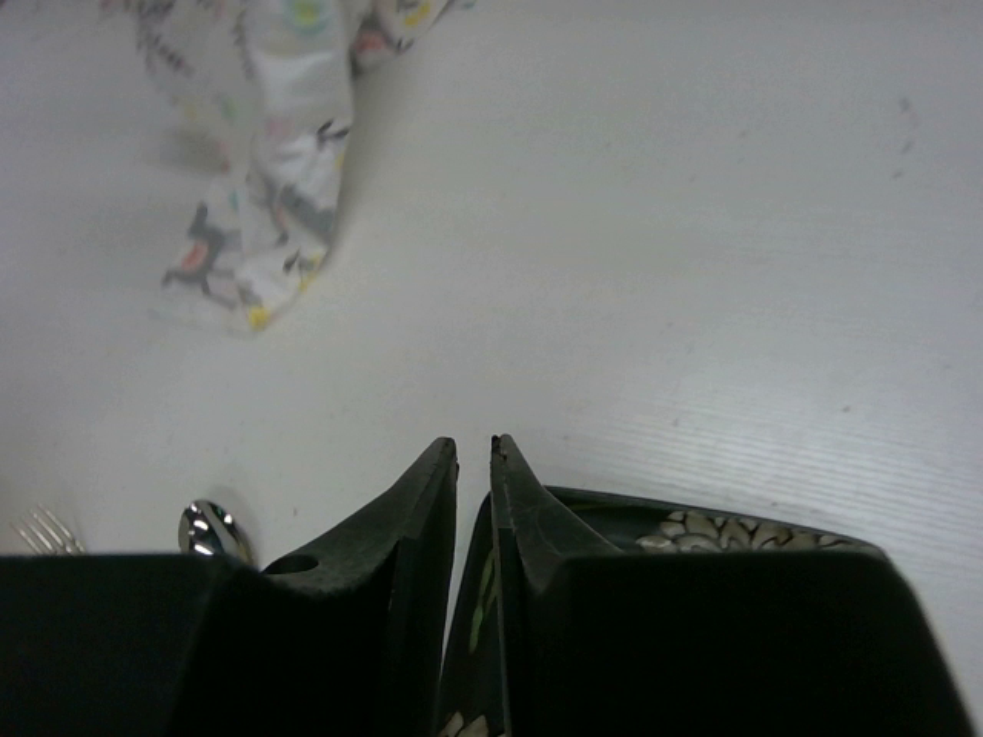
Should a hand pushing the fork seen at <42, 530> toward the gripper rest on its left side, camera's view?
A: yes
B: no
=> A
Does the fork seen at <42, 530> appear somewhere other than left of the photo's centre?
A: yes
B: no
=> B
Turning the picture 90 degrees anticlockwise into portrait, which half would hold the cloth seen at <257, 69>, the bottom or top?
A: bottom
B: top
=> A
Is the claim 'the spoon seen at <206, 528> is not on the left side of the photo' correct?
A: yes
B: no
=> B
